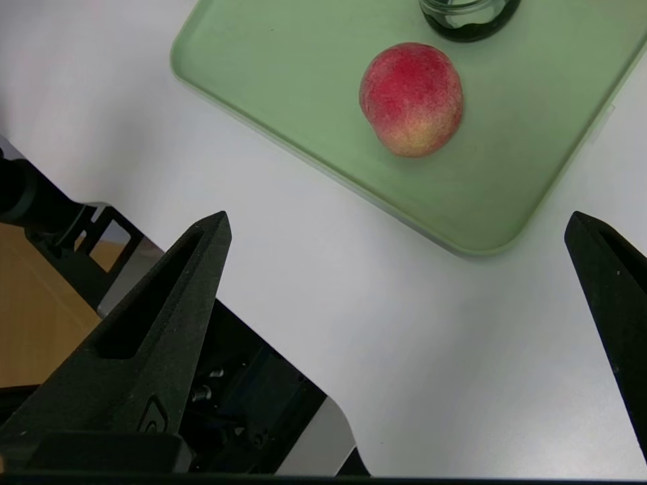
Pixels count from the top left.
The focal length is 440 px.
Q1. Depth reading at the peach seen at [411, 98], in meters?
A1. 0.273

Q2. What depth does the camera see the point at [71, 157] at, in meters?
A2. 0.495

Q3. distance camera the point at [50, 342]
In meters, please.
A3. 1.570

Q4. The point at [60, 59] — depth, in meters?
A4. 0.537

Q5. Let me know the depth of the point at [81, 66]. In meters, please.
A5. 0.518

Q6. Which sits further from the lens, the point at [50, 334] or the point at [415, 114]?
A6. point at [50, 334]

